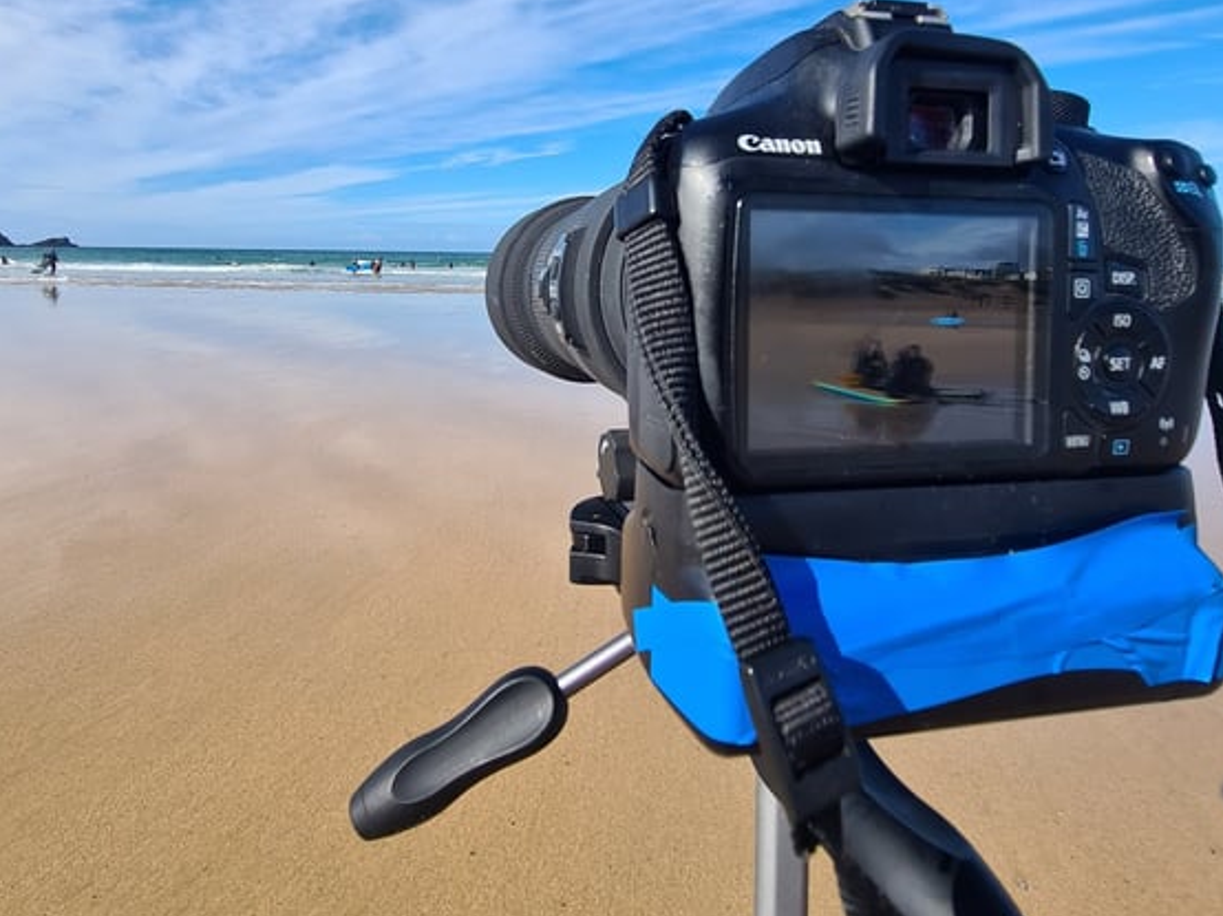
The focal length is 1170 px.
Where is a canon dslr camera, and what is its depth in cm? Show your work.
Position in the image: (899, 305)
Edge pixels: (488, 305), (1217, 299)
Apparent size = sqrt((1217 - 488)^2 + (305 - 299)^2) = 729 px
Physical size ≈ 17.0 cm
Depth = focal length * physical size / apparent size = 1170 * 17.0 / 729 = 27.3 cm
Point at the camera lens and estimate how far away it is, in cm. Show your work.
Position in the image: (561, 290)
Edge pixels: (555, 201), (570, 378)
Apparent size = sqrt((570 - 555)^2 + (378 - 201)^2) = 178 px
Physical size ≈ 6.6 cm
Depth = focal length * physical size / apparent size = 1170 * 6.6 / 178 = 43.4 cm
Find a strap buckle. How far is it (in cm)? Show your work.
Position in the image: (798, 733)
Edge pixels: (778, 647), (811, 842)
Apparent size = sqrt((811 - 778)^2 + (842 - 647)^2) = 198 px
Physical size ≈ 4.0 cm
Depth = focal length * physical size / apparent size = 1170 * 4.0 / 198 = 23.6 cm
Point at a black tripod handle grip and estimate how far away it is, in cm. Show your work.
Position in the image: (460, 753)
Edge pixels: (354, 826), (557, 687)
Apparent size = sqrt((557 - 354)^2 + (826 - 687)^2) = 246 px
Physical size ≈ 6.1 cm
Depth = focal length * physical size / apparent size = 1170 * 6.1 / 246 = 29.0 cm
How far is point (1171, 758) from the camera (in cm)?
57.1
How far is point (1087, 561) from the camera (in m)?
0.274
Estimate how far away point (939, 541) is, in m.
0.271
